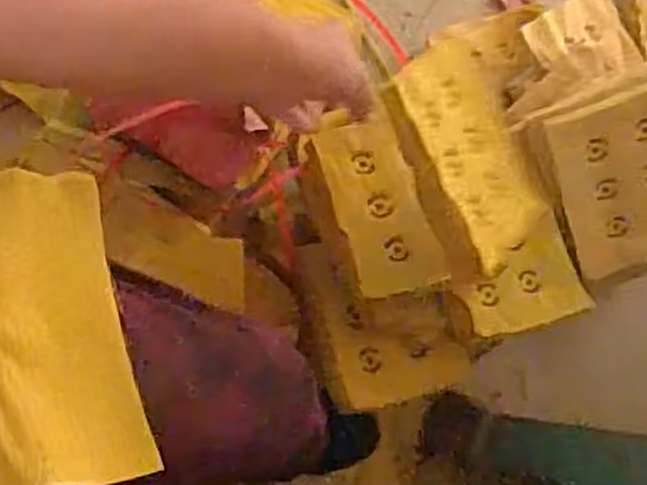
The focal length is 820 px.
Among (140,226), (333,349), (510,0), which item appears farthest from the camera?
(510,0)

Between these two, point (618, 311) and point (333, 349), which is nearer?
point (333, 349)

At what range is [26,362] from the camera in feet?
1.50

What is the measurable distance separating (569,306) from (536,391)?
0.36m

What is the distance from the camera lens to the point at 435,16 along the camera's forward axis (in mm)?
1231

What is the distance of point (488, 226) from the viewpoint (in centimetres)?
77.0

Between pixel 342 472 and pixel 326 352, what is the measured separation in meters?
0.19

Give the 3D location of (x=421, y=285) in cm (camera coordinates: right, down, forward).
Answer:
(9.8, 4.3, 84.5)

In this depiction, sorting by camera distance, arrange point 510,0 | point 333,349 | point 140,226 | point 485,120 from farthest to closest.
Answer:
point 510,0 > point 333,349 > point 485,120 > point 140,226

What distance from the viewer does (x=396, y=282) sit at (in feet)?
2.78

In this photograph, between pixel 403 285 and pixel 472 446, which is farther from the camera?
pixel 472 446

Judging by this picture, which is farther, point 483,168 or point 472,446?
point 472,446

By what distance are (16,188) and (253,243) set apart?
444mm

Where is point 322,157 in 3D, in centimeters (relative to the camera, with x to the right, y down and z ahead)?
(-0.1, -9.0, 87.7)

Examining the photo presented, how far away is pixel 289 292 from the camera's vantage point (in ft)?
3.04

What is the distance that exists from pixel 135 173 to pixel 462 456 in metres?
0.52

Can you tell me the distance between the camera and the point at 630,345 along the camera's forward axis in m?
1.23

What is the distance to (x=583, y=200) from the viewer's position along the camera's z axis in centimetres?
94.7

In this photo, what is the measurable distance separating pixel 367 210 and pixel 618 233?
0.30 meters

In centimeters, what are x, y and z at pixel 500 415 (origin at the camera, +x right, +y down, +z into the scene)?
(21.3, 21.0, 101.6)

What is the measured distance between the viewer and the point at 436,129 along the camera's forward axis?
735 mm

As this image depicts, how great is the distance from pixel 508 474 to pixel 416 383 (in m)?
0.18

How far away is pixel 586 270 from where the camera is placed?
3.199ft
